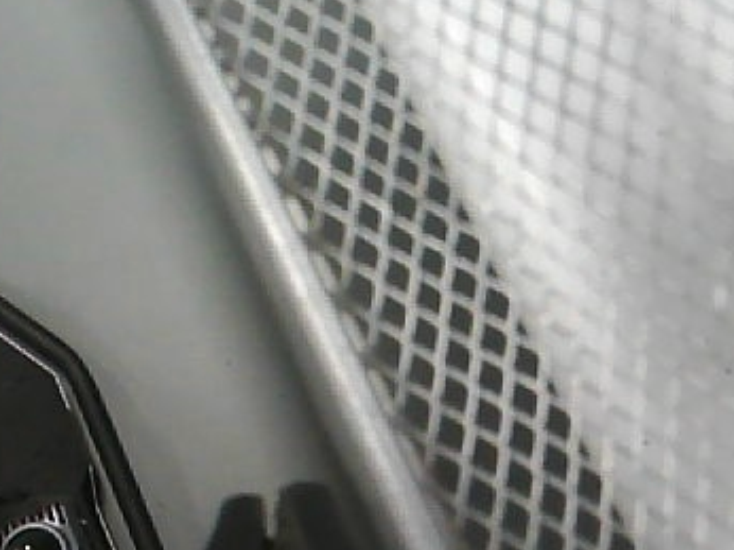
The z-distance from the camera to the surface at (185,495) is 35.8 inches.
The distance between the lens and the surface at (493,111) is 8.1 inches.
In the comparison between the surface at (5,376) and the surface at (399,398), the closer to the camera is the surface at (399,398).
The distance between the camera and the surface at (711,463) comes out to 7.7 inches.
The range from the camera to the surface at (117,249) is 36.5 inches.
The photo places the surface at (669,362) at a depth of 7.8 inches.
